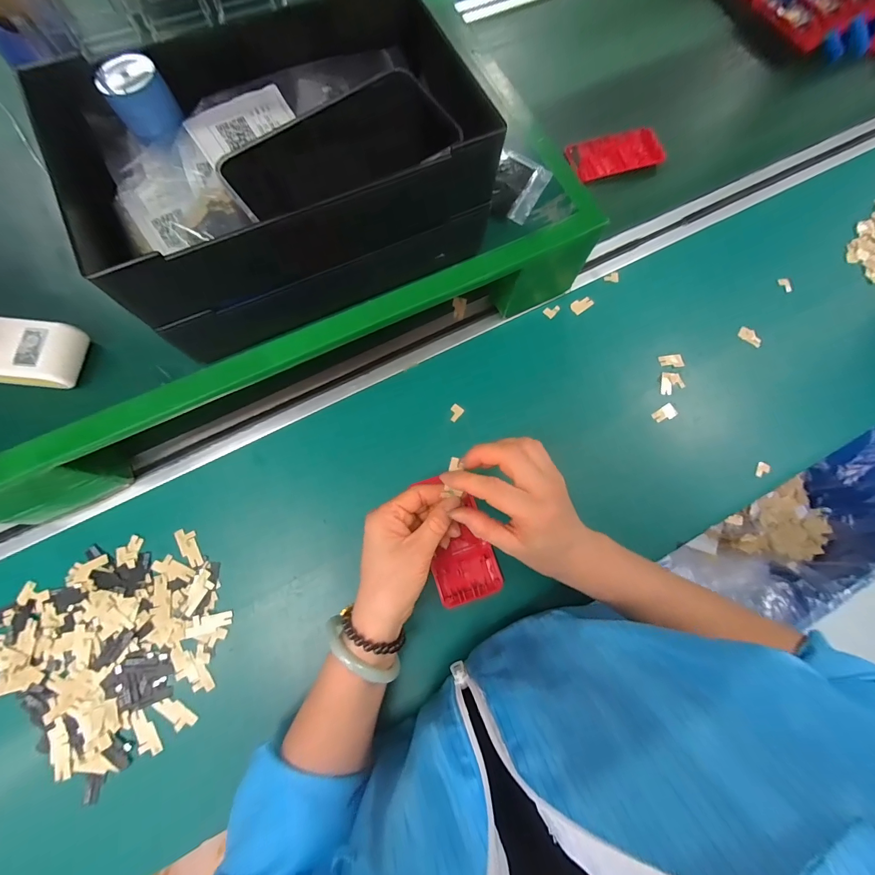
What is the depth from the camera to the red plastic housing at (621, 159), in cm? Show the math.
Opposite edges: (570, 166), (662, 144)
Real size across the view ≈ 12.6 cm
Size in the image = sqrt((662 - 570)^2 + (166 - 144)^2) = 95 px
Focal length ≈ 380 px
Depth = focal length * real size / size in the image = 380 * 12.6 / 95 = 50.4 cm
